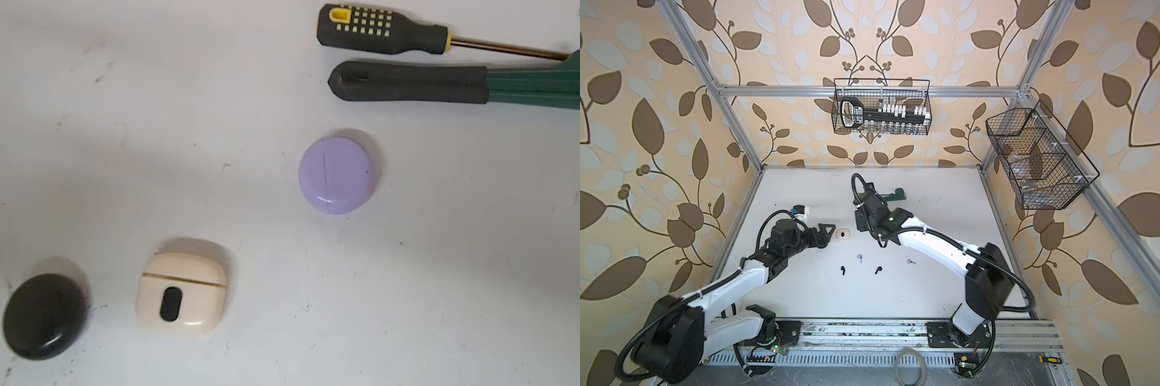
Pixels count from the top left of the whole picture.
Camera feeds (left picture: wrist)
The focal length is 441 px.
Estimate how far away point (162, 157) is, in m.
0.316
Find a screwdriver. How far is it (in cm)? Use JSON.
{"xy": [383, 31], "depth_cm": 30.0}
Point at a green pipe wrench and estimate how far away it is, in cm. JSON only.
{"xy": [515, 82], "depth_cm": 29.1}
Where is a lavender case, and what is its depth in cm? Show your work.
Pixel: (339, 175)
Edge pixels: (317, 140), (357, 208)
Span in pixels = √((357 − 317)² + (208 − 140)²) = 79 px
Real span ≈ 4.9 cm
Distance = focal length × real span / span in pixels = 441 × 4.9 / 79 = 27.4 cm
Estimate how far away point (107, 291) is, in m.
0.290
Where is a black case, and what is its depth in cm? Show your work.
Pixel: (45, 318)
Edge pixels: (17, 287), (72, 343)
Span in pixels = √((72 − 17)² + (343 − 287)²) = 78 px
Real span ≈ 4.9 cm
Distance = focal length × real span / span in pixels = 441 × 4.9 / 78 = 27.7 cm
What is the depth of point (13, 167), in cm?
32.6
